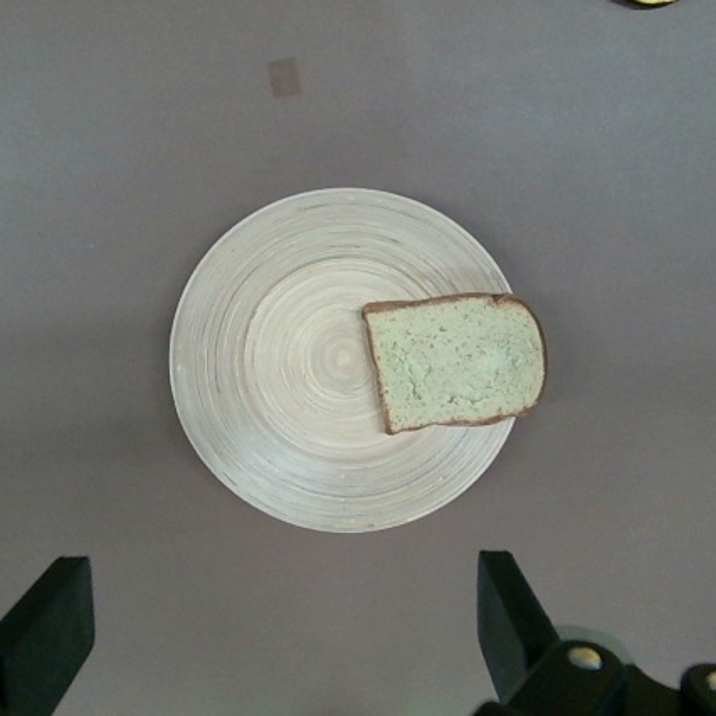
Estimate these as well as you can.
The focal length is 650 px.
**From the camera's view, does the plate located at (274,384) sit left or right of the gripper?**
Left

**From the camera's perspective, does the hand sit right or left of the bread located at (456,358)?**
Left

